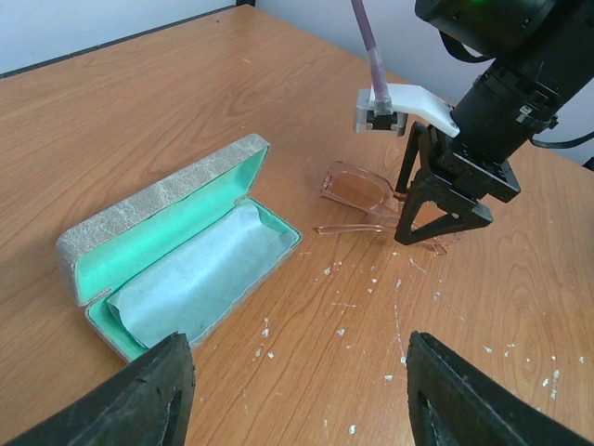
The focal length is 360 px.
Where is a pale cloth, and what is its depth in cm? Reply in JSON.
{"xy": [200, 279], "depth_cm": 26.6}
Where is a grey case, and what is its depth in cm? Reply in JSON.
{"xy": [166, 200], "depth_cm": 21.4}
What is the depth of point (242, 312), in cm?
26.9
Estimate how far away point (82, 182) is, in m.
0.31
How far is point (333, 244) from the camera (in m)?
0.34
